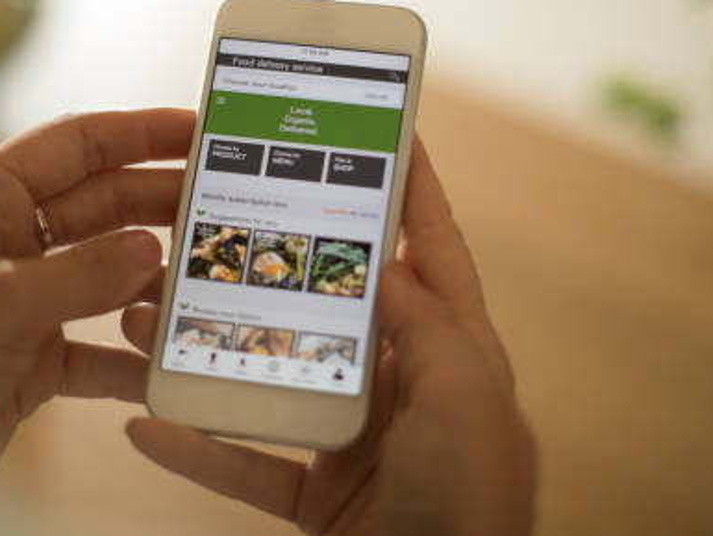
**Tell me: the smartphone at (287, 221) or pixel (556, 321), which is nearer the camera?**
The smartphone at (287, 221)

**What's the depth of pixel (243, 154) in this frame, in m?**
0.443 m

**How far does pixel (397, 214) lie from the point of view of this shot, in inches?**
17.0 in

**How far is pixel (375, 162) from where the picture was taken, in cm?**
43.8 cm

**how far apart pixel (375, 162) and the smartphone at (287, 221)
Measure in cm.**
3.2 cm

